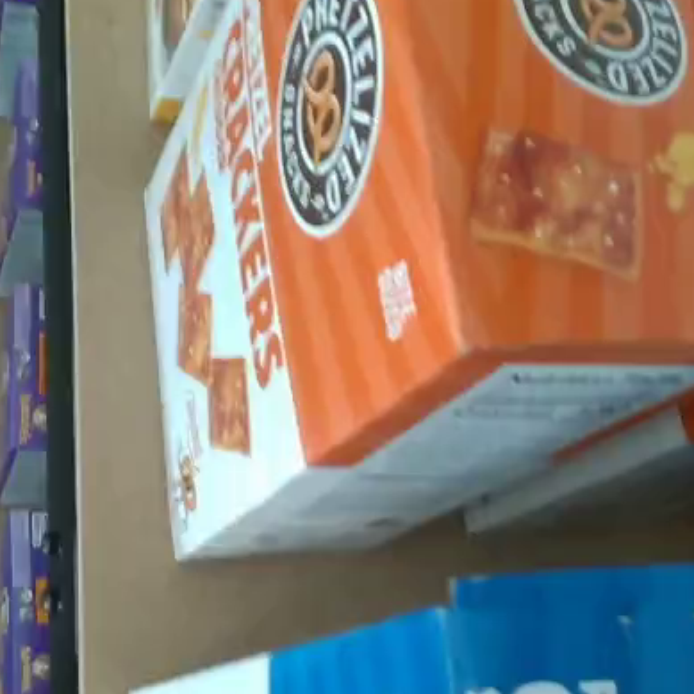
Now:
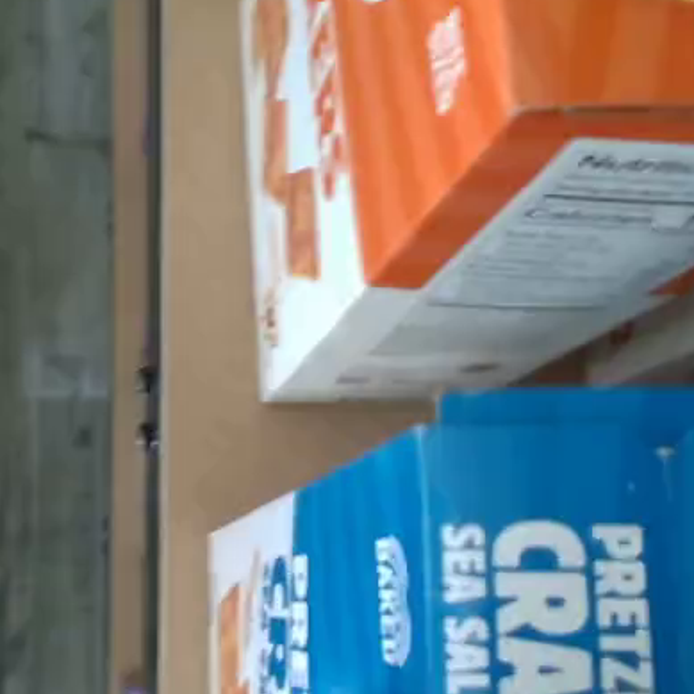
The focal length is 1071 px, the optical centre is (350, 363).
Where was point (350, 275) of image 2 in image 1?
[287, 454]
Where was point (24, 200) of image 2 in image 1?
out of view
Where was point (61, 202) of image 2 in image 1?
out of view
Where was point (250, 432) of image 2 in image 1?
[166, 591]
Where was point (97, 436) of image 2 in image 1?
out of view
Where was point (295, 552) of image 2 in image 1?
out of view
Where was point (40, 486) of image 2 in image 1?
out of view
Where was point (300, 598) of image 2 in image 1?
out of view
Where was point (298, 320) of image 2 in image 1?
[222, 487]
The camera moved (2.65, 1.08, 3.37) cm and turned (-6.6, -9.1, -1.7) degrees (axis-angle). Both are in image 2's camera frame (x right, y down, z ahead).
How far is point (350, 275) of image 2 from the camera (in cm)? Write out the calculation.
Match in image 1: (287, 454)
Lens distortion: small
Without the rotation = (287, 454) rotated by (6.6, 9.1, 1.7) degrees = (457, 331)
Disparity in x = 457 - 350 = 107 px
Pixels from centre = 457 - 350 = 107 px
Depth = (focal length * move right - pixels from centre * move ahead) / disparity = (1071 * 2.65 - 107 * 3.37) / 107 = (2838.15 - 360.59) / 107 = 2477.56 / 107 = 23.2 cm
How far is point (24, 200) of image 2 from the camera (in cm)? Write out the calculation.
Match in image 1: out of view, so can't triangulate
Depth by eye ≈ 107.4 cm
